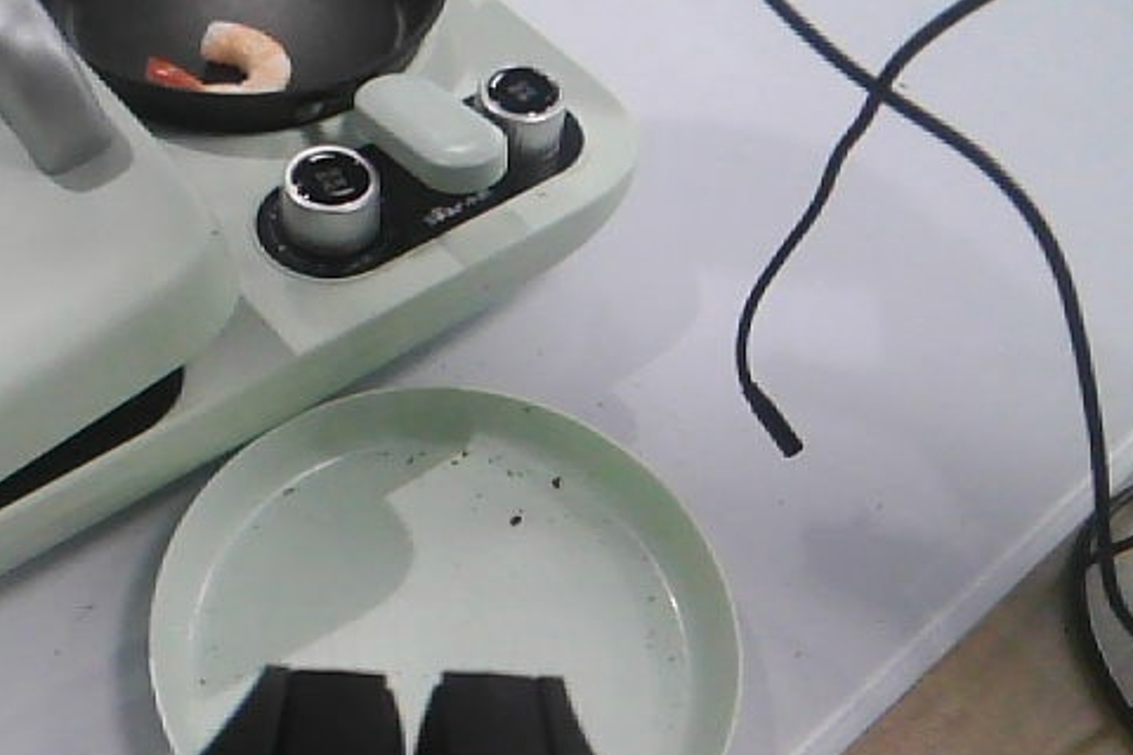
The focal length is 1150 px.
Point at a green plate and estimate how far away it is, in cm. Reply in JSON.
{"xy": [409, 534], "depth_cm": 40.0}
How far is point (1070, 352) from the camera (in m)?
0.474
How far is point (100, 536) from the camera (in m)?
0.396
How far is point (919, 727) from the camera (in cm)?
122.2
